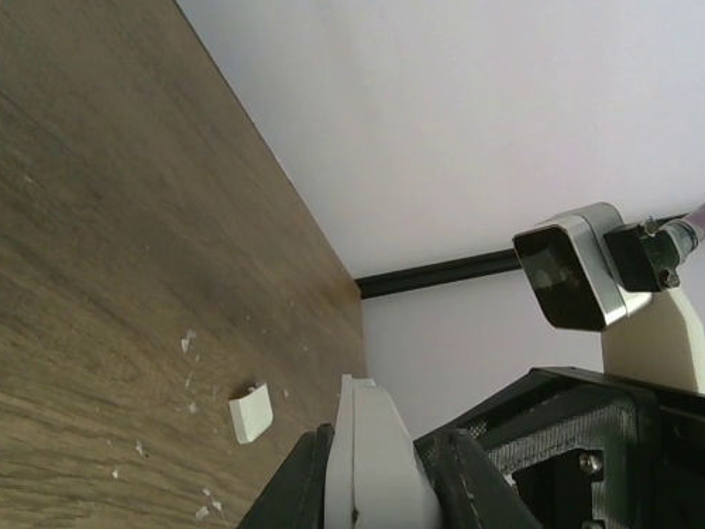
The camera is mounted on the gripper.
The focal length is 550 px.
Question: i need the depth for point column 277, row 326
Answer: Roughly 55.7 cm

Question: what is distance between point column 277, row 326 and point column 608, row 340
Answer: Roughly 39.6 cm

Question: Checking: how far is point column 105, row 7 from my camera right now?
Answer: Roughly 37.7 cm

